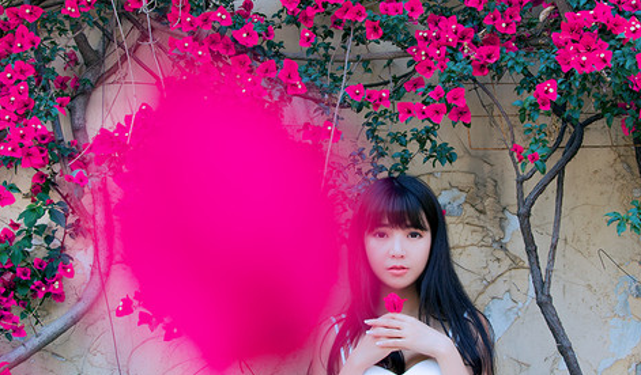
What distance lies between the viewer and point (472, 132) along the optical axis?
7.98 feet

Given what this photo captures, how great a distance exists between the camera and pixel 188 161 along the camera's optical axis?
2351 millimetres

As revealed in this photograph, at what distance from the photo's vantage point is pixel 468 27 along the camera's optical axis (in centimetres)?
217

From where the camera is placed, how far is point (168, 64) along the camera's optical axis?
2.58m

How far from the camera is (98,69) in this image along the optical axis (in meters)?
2.62

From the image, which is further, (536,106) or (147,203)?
(147,203)

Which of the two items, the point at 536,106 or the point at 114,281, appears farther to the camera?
the point at 114,281

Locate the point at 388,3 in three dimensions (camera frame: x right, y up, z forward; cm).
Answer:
(20, 53, 228)

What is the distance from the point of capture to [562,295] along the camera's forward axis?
2.35 m

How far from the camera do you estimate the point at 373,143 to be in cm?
237

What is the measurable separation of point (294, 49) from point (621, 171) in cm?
109

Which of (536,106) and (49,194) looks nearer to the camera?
(536,106)

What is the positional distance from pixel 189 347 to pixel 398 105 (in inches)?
38.3

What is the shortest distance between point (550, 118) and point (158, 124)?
118 centimetres

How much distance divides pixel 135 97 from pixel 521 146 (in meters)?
1.22

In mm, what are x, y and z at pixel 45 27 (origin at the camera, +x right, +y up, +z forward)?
(-841, 489, 2556)

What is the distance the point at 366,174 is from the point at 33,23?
115 cm

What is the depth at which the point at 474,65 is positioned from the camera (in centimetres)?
211

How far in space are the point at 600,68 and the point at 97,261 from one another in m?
1.58

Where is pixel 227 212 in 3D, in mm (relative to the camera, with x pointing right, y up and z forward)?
(-263, -75, 2310)

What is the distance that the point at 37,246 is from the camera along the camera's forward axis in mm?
2488
